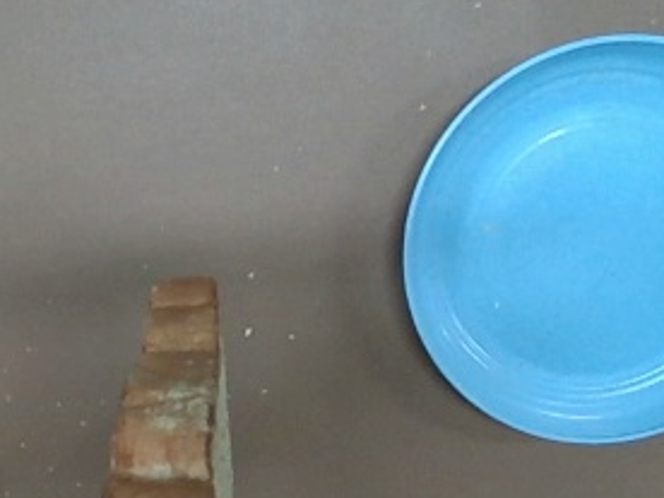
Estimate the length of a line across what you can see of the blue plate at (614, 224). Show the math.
Actual size ≈ 19.9 cm
Edge pixels: (612, 37), (612, 441)
Size in pixels = 441 − 37 = 404 px
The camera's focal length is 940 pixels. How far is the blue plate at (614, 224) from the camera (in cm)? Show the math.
Depth = focal length × actual size ÷ size in pixels = 940 × 19.9 ÷ 404 = 46.3 cm
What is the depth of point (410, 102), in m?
0.459
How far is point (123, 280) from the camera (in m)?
0.487
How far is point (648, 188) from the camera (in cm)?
45.6
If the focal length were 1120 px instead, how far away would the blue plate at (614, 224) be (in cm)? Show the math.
Depth = focal length × actual size ÷ size in pixels = 1120 × 19.9 ÷ 404 = 55.2 cm
